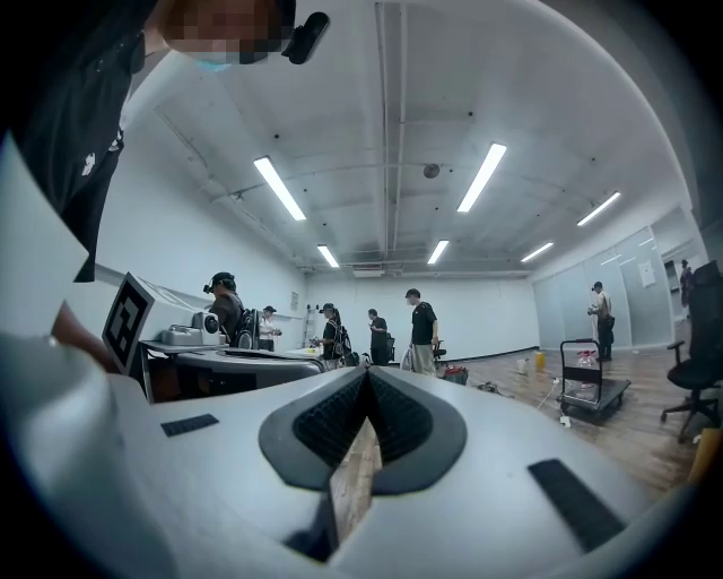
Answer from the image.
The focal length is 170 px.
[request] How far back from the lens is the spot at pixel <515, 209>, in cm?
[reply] About 236.4cm from the camera.
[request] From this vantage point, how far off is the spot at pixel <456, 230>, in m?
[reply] 3.196m.
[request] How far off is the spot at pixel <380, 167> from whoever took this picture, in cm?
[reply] Looks like 204.3cm.
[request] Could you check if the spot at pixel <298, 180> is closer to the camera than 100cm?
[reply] no
